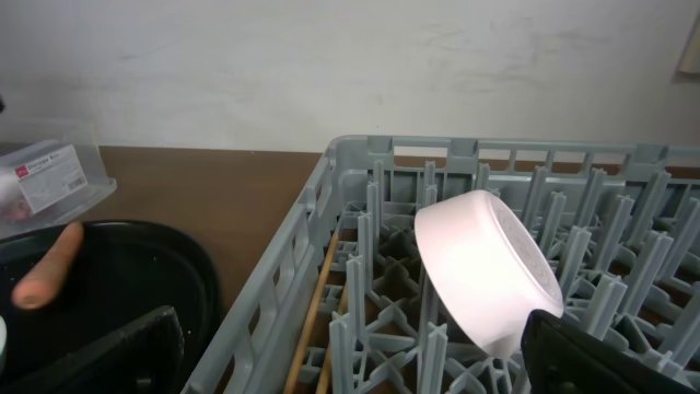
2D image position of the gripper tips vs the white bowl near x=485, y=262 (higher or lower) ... Lower.
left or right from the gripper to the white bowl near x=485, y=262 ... Right.
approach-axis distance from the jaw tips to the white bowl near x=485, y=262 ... 10.6 cm.
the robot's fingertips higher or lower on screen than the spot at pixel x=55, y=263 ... Lower.
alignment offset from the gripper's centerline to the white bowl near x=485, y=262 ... Right: 8.2 cm, then down: 5.3 cm.
